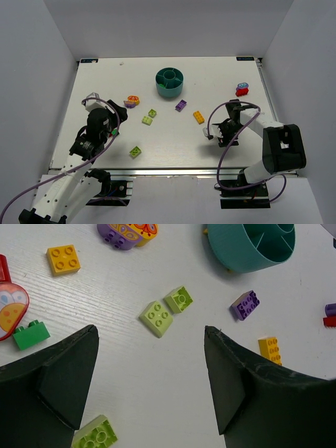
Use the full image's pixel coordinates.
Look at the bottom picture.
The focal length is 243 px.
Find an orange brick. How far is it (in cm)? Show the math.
Position in the image: (63, 259)
Edges: (60, 246), (66, 274)
Size in the image = sqrt((66 - 60)^2 + (274 - 246)^2) = 29 px
Physical size: about 3.4 cm
Depth = focal length * physical size / size in the image = 243 * 3.4 / 29 = 28.5 cm
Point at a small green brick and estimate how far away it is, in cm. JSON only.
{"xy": [31, 335], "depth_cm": 25.6}
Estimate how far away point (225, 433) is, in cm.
10.2
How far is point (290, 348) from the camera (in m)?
0.536
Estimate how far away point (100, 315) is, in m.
0.329
